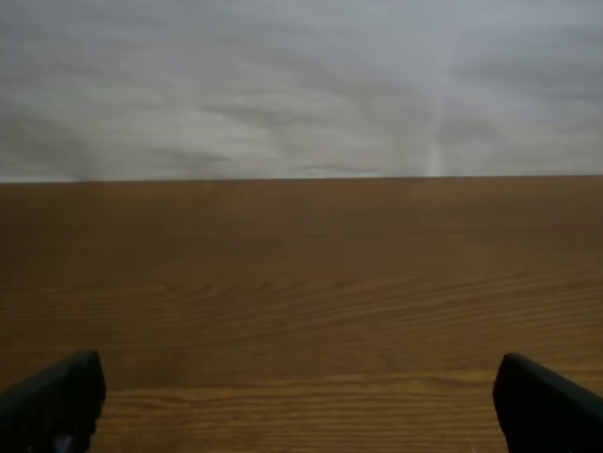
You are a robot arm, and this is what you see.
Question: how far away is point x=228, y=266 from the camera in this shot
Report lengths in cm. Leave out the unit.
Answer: 44.2

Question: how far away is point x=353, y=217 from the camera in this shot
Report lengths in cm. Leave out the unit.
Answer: 54.6

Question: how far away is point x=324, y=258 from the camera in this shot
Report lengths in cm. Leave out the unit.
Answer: 45.8

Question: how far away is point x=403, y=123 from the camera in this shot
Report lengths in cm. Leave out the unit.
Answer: 62.8

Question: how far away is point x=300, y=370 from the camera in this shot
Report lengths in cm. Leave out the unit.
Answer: 31.8

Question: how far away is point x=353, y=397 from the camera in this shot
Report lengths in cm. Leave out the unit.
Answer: 29.8

